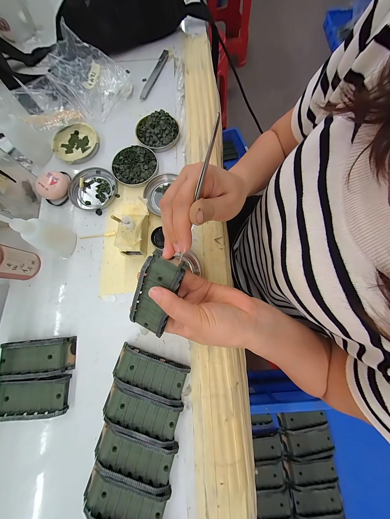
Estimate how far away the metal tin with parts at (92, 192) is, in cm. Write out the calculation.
Endpoints: (68, 189), (117, 189)
Real size ~ 8.4 cm
Size in pixels = 117 - 68 = 49 px
Focal length ~ 170 px
Depth = focal length * real size / size in pixels = 170 * 8.4 / 49 = 29.1 cm
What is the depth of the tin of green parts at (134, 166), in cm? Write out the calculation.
Endpoints: (111, 166), (157, 166)
Real size ~ 8.1 cm
Size in pixels = 157 - 111 = 46 px
Depth = focal length * real size / size in pixels = 170 * 8.1 / 46 = 29.9 cm
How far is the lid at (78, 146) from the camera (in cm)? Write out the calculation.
Endpoints: (52, 143), (99, 143)
Real size ~ 8.7 cm
Size in pixels = 99 - 52 = 47 px
Depth = focal length * real size / size in pixels = 170 * 8.7 / 47 = 31.5 cm
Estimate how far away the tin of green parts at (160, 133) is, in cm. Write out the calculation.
Endpoints: (135, 131), (180, 131)
Real size ~ 8.1 cm
Size in pixels = 180 - 135 = 45 px
Depth = focal length * real size / size in pixels = 170 * 8.1 / 45 = 30.6 cm
